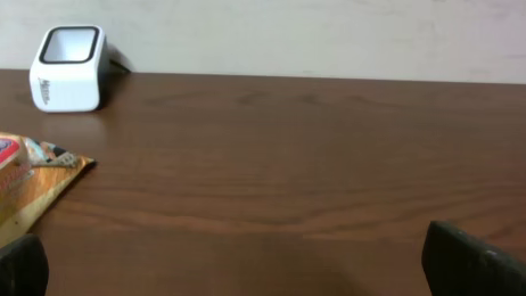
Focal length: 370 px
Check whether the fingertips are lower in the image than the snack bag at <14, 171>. Yes
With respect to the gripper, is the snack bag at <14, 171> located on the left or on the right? Left
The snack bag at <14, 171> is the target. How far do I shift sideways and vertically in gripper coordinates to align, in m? 0.180 m left, 0.090 m down
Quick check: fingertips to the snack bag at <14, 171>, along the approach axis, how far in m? About 0.192 m
